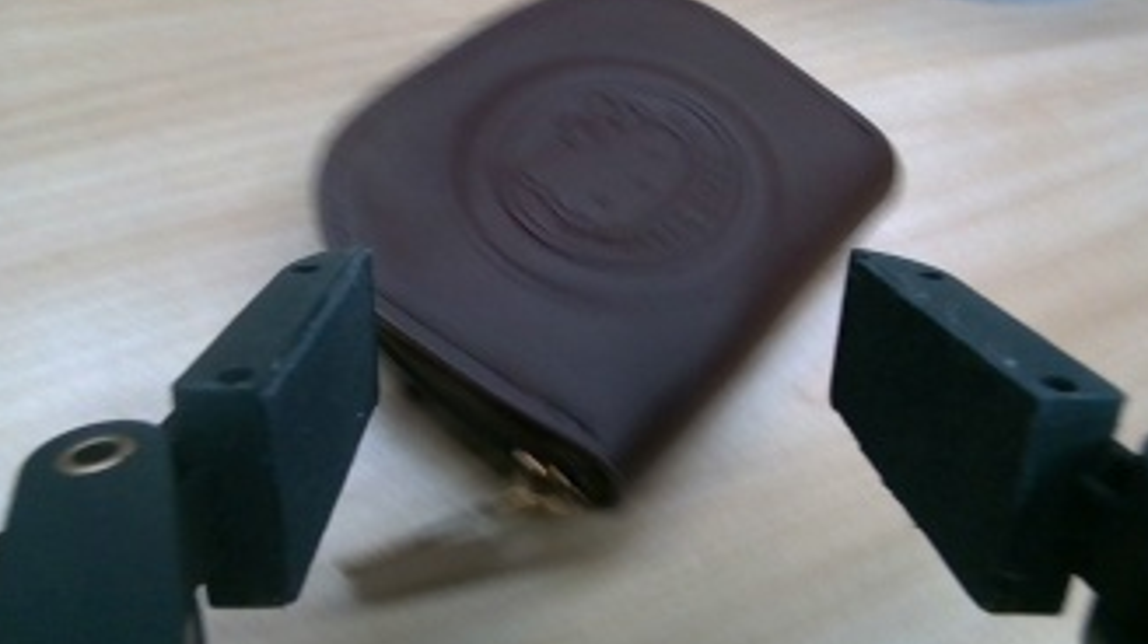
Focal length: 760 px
**Question:** Ignore everything else; how wide is the brown zip coin pouch at x=603, y=180?
(a) 4.2 centimetres
(b) 8.3 centimetres
**Answer:** b

